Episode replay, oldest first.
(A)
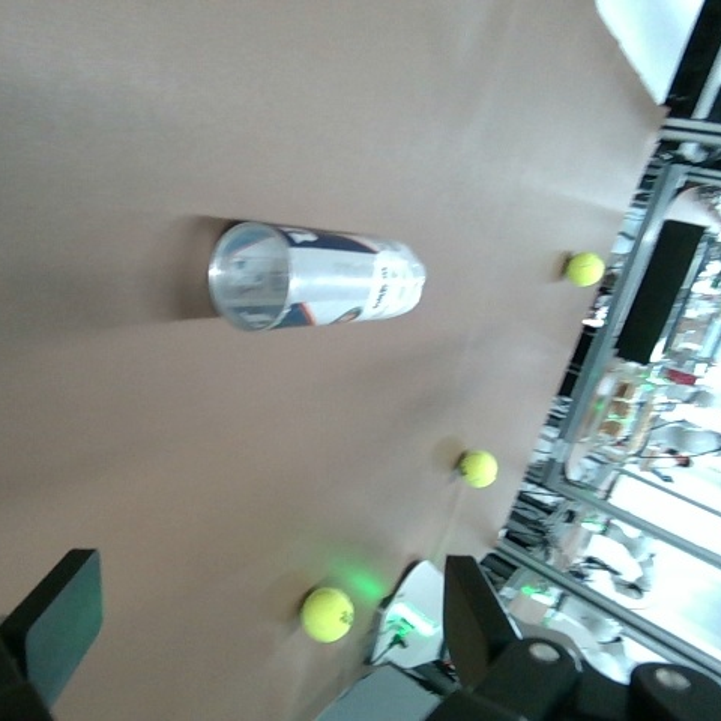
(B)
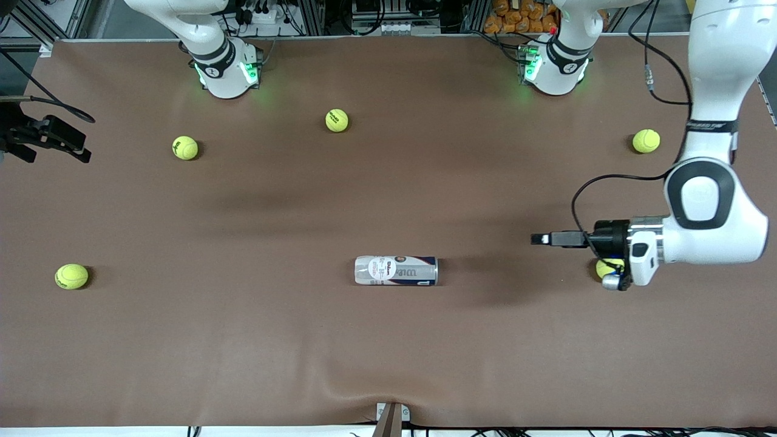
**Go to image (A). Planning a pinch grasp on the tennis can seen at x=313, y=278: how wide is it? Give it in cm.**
6.8

